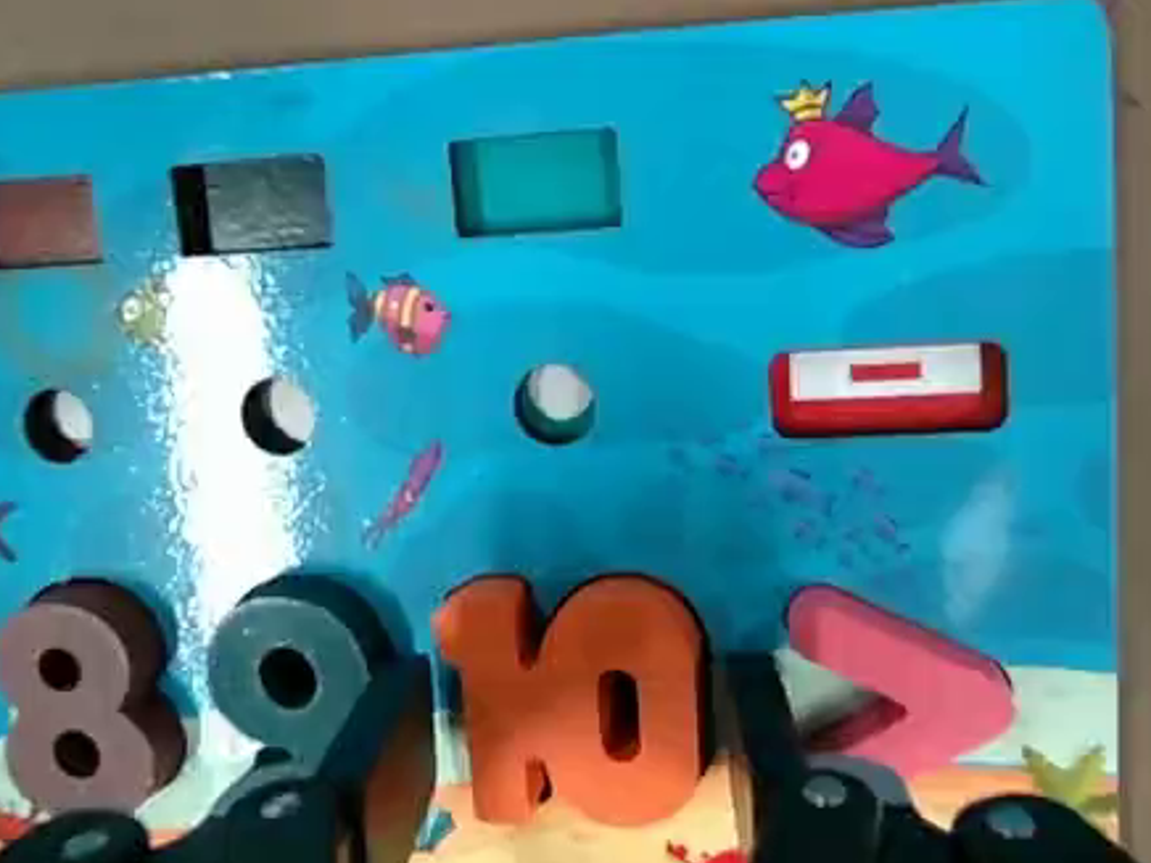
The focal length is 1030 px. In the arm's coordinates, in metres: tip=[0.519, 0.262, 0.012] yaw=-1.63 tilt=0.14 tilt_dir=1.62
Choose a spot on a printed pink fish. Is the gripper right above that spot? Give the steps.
Printed pink fish: pixel (410, 312)
Going straight down, the gripper lands at: (589, 695)
Gap right in the picture ≈ -0.028 m
Gap up in the picture ≈ 0.058 m
Picture right, in the arm's axes = (cos(yaw), sin(yaw)) = (cos(-1.63), sin(-1.63)) = (-0.059, -0.998)
Picture up, in the arm's axes = (-sin(yaw), cos(yaw)) = (0.998, -0.059)
Move = gap right × picture right + gap up × picture up = -0.028 × (-0.059, -0.998) + 0.058 × (0.998, -0.059) = (0.060, 0.025) m
Target = tip + move = (0.519, 0.262) + (0.060, 0.025) = (0.579, 0.287) m
Length of the move = √(0.060² + 0.025²) = 0.065 m
Lined up (within 0.02 m)? 0.065 ≥ 0.02, so no
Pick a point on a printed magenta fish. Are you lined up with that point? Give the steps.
Printed magenta fish: pixel (838, 175)
Going straight down, the gripper lands at: (589, 695)
Gap right in the picture ≈ 0.036 m
Gap up in the picture ≈ 0.078 m
Picture right, in the arm's axes = (cos(yaw), sin(yaw)) = (cos(-1.63), sin(-1.63)) = (-0.059, -0.998)
Picture up, in the arm's axes = (-sin(yaw), cos(yaw)) = (0.998, -0.059)
Move = gap right × picture right + gap up × picture up = 0.036 × (-0.059, -0.998) + 0.078 × (0.998, -0.059) = (0.076, -0.041) m
Target = tip + move = (0.519, 0.262) + (0.076, -0.041) = (0.595, 0.221) m
Length of the move = √(0.076² + (-0.041)²) = 0.086 m
Lined up (within 0.02 m)? 0.086 ≥ 0.02, so no
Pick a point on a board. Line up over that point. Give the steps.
Board: pixel (722, 312)
Going straight down, the gripper lands at: (589, 695)
Gap right in the picture ≈ 0.021 m
Gap up in the picture ≈ 0.058 m
Picture right, in the arm's axes = (cos(yaw), sin(yaw)) = (cos(-1.63), sin(-1.63)) = (-0.059, -0.998)
Picture up, in the arm's axes = (-sin(yaw), cos(yaw)) = (0.998, -0.059)
Move = gap right × picture right + gap up × picture up = 0.021 × (-0.059, -0.998) + 0.058 × (0.998, -0.059) = (0.057, -0.024) m
Target = tip + move = (0.519, 0.262) + (0.057, -0.024) = (0.576, 0.238) m
Length of the move = √(0.057² + (-0.024)²) = 0.062 m
Lined up before moving (within 0.02 m)? 0.062 ≥ 0.02, so no
